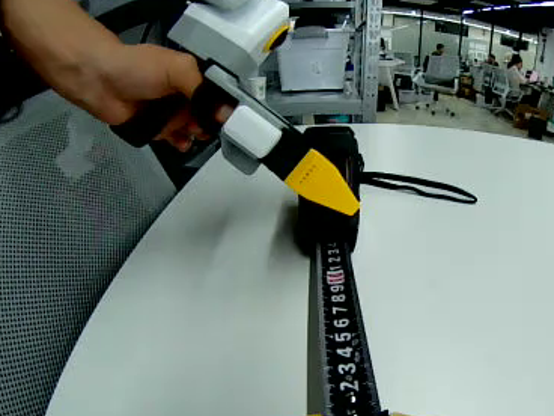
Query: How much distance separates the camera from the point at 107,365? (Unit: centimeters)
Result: I'd say 17.0 centimeters.
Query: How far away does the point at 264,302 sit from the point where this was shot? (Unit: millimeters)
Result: I'd estimate 202 millimeters.
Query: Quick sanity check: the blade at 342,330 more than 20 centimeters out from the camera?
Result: No
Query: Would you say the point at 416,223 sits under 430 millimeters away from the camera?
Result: Yes
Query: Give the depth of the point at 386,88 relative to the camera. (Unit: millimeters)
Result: The depth is 3883 millimeters.
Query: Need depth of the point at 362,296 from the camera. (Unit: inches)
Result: Maybe 7.6 inches.
